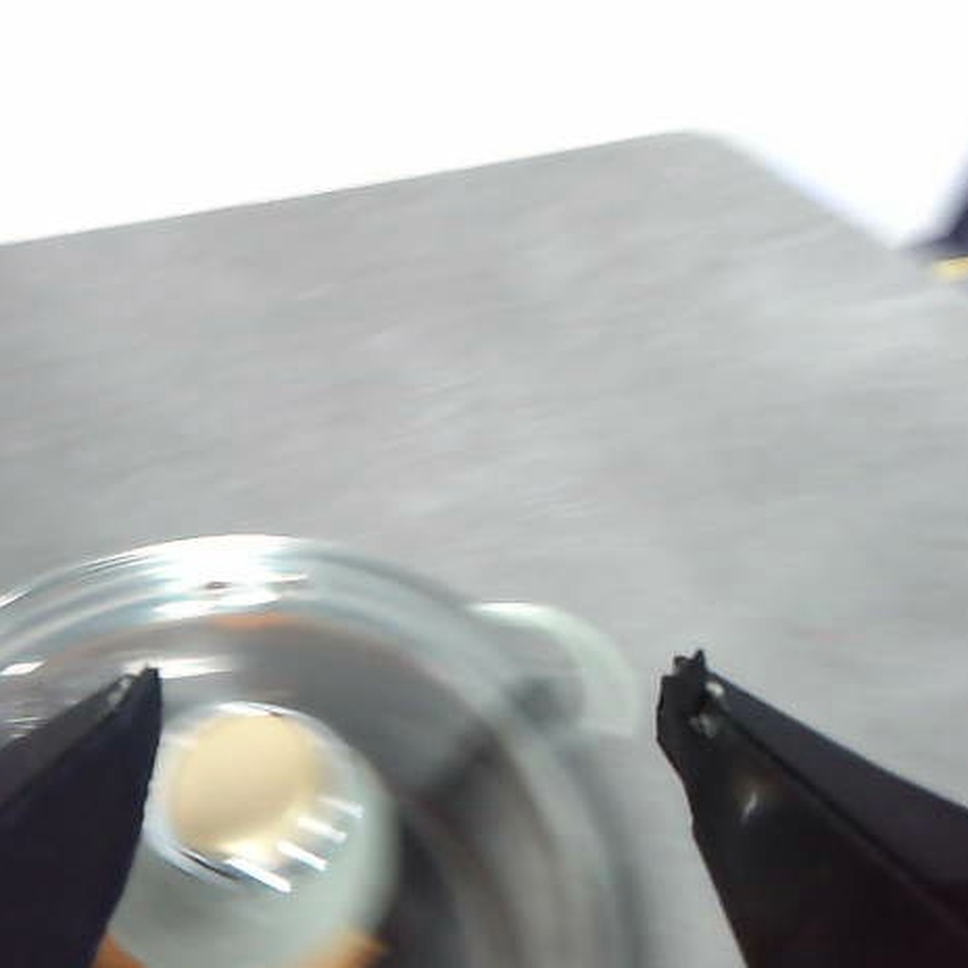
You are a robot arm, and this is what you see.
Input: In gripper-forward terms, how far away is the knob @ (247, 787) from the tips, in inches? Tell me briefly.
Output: It's 2.4 inches.
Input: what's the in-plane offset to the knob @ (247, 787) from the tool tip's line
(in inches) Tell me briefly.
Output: Translate 1.5 inches to the left and 2.5 inches down.
